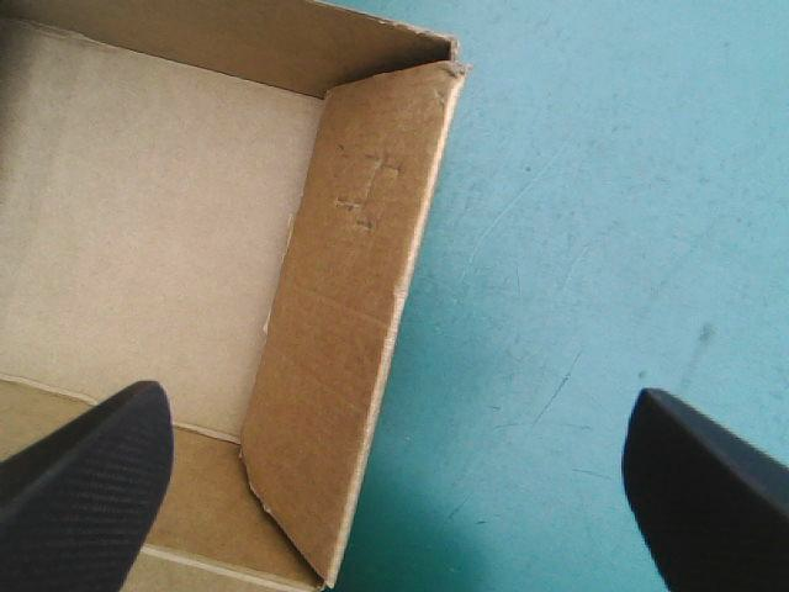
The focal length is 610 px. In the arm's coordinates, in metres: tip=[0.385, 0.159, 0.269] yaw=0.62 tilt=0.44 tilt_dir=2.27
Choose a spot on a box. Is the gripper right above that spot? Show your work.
Box: pixel (220, 165)
Spot straight below the gripper: (406, 359)
Gap right in the picture ≈ -0.097 m
Gap up in the picture ≈ 0.095 m
Picture right, in the arm's axes = (cos(yaw), sin(yaw)) = (cos(0.62), sin(0.62)) = (0.814, 0.581)
Picture up, in the arm's axes = (-sin(yaw), cos(yaw)) = (-0.581, 0.814)
Move = gap right × picture right + gap up × picture up = -0.097 × (0.814, 0.581) + 0.095 × (-0.581, 0.814) = (-0.134, 0.021) m
Goal = tip + move = (0.385, 0.159) + (-0.134, 0.021) = (0.251, 0.180) m
Distance to move = √((-0.134)² + 0.021²) = 0.136 m
Lined up (within 0.02 m)? 0.136 ≥ 0.02, so no
